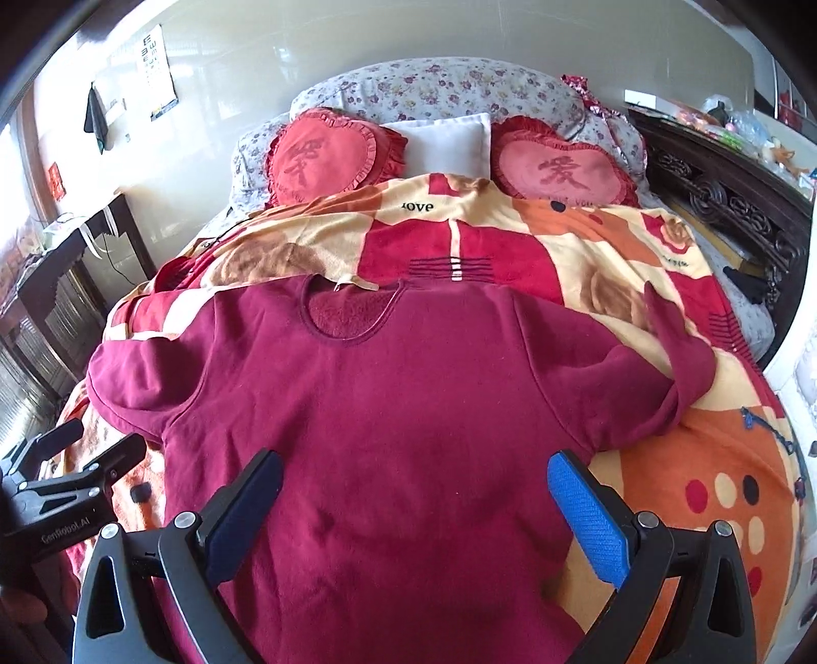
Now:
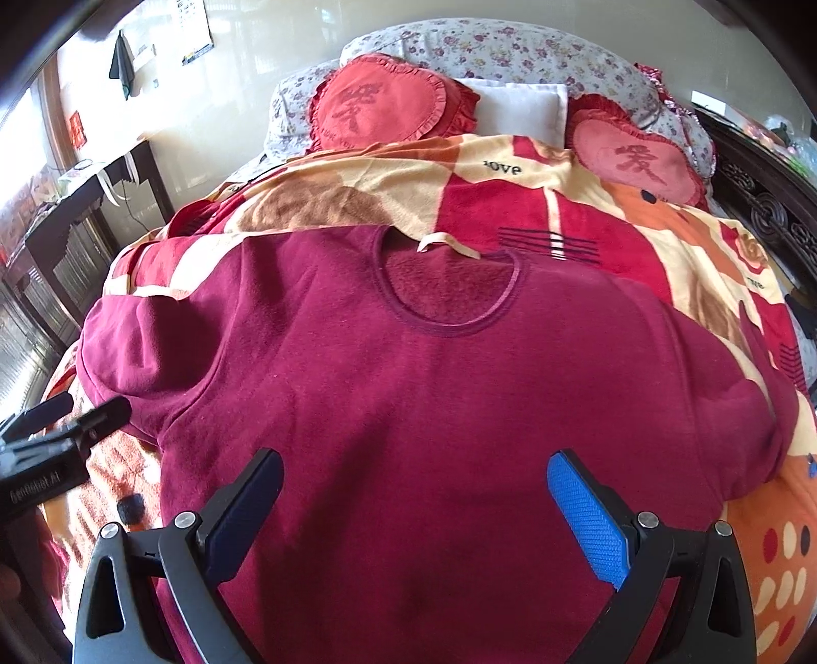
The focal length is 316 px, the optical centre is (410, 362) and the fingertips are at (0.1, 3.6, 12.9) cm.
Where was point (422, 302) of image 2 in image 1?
[330, 326]
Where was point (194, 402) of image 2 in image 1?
[187, 408]
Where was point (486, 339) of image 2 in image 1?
[370, 345]
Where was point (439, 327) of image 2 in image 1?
[339, 341]
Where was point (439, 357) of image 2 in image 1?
[340, 361]
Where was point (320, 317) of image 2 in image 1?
[268, 343]
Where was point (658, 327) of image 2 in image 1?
[506, 315]
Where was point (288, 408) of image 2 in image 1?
[249, 404]
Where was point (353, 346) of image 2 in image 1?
[288, 359]
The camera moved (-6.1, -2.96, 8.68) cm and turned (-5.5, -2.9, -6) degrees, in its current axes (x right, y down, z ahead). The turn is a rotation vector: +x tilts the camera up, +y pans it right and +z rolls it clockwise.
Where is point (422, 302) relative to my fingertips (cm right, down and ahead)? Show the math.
In image 1: (330, 326)
Lens distortion: small
Without the rotation = (330, 326) rotated by (5.5, 2.9, 6) degrees = (351, 288)
Parallax in x = 351 - 422 = -71 px
Pixels from centre = 351 - 410 = -59 px
Depth = (focal length × move right - pixels from centre × move ahead) / parallax = (316 × (-6.1) - (-59) × 8.68) / (-71) = (-1927.6 - (-512.12)) / (-71) = -1415.48 / (-71) = 19.9 cm
Right of the camera = (x - centre x) × depth / focal length = (422 - 410) × 19.9 / 316 = 0.8 cm
Down from the camera = (y - centre y) × depth / focal length = (302 - 362) × 19.9 / 316 = -3.8 cm
Offset = (right, down, depth) - fingertips = (0.8, -3.8, 19.9) - (0.1, 3.6, 12.9) = (0.7, -7.4, 7.0) cm
Between the fingers? no
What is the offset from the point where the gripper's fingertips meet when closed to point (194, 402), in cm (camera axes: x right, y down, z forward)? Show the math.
In image 1: (187, 408)
Lens distortion: significant, but it mostly cancels in the depth
Without the rotation = (187, 408) rotated by (5.5, 2.9, 6) degrees = (209, 355)
Parallax in y = 355 - 402 = -47 px
Pixels from centre = 355 - 362 = -7 px
Depth = (focal length × move down - pixels from centre × move ahead) / parallax = (316 × (-2.96) - (-7) × 8.68) / (-47) = (-935.36 - (-60.76)) / (-47) = -874.6 / (-47) = 18.6 cm
Right of the camera ≈ -15.5 cm
Down from the camera ≈ 2.9 cm
Offset = (right, down, depth) - fingertips = (-15.5, 2.9, 18.6) - (0.1, 3.6, 12.9) = (-15.6, -0.7, 5.7) cm
Between the fingers? no
